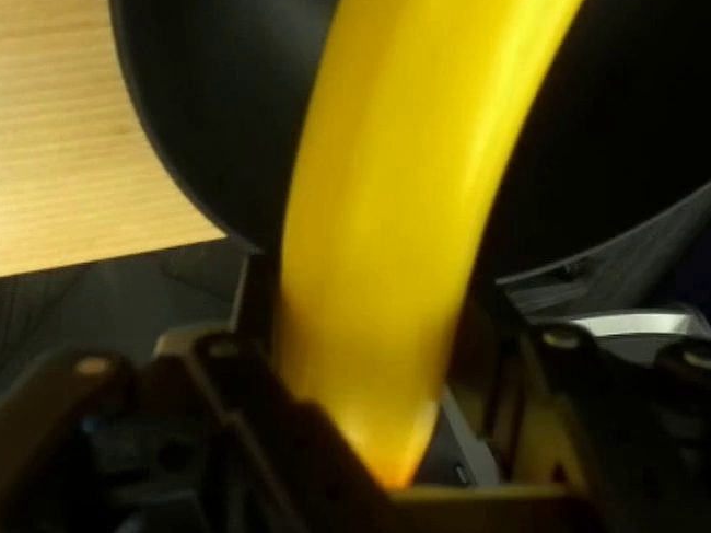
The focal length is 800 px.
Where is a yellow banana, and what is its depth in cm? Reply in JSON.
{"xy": [447, 85], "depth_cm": 11.7}
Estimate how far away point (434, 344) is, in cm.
13.9
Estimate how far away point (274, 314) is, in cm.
14.4
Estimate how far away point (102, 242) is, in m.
0.270
